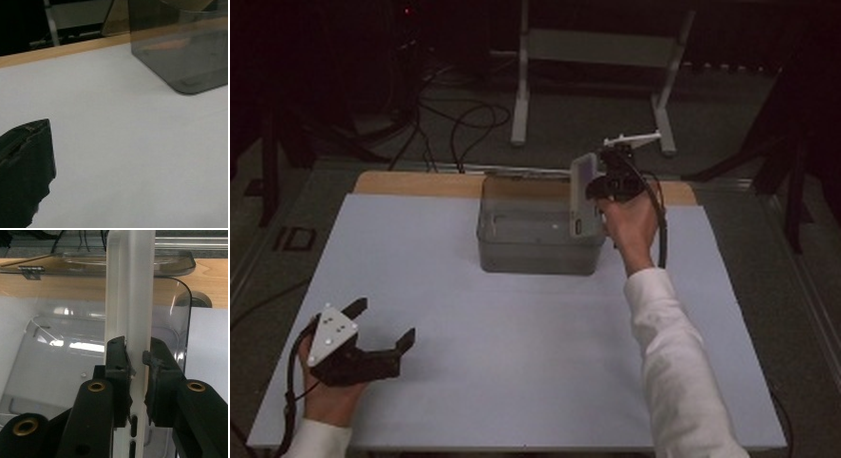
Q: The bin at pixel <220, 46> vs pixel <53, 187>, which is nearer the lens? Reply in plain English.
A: Pixel <53, 187> is in front.
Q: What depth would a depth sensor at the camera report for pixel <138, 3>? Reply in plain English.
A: Roughly 0.331 m from the viewpoint.
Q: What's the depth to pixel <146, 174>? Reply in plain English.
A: Roughly 0.208 m from the viewpoint.
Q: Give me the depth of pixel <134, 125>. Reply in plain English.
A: I'd estimate 0.259 m.
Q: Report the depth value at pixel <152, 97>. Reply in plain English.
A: Depth: 0.300 m.
